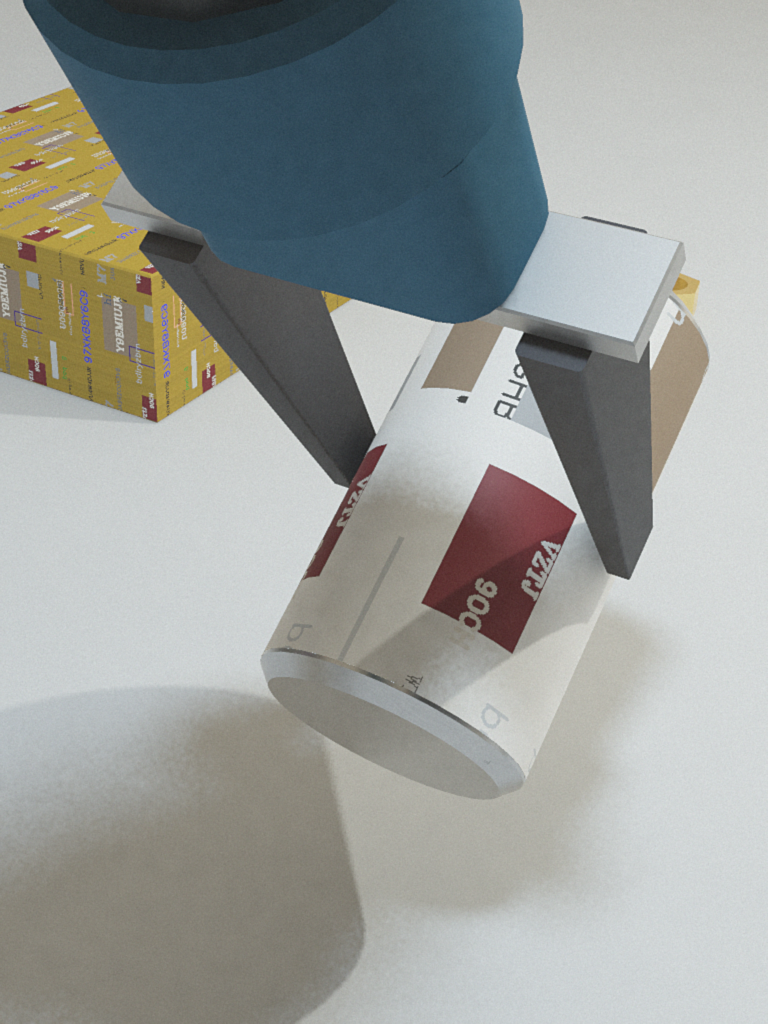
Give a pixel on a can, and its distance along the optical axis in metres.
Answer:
(460, 568), 0.348 metres

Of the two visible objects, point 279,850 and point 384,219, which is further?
point 279,850

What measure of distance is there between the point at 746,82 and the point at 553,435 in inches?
30.74

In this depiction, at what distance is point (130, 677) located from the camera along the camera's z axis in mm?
470

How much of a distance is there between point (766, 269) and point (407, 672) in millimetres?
471

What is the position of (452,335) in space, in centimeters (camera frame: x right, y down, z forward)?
(1.6, -4.1, 37.9)

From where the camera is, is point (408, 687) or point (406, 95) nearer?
point (406, 95)

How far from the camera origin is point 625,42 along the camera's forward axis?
108.7 cm

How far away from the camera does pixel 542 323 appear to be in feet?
0.891

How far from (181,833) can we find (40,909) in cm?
4.2

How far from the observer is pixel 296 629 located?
0.355 m

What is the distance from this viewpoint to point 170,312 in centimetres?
59.0

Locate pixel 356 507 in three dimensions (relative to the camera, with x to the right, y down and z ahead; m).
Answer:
(-0.006, -0.001, 0.366)

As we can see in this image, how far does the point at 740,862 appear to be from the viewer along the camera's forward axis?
41.3cm

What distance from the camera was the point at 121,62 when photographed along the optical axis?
21.4 centimetres

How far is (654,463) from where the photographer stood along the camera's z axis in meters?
0.378

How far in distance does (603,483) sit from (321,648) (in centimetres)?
7.3

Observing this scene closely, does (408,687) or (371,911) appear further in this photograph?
(371,911)
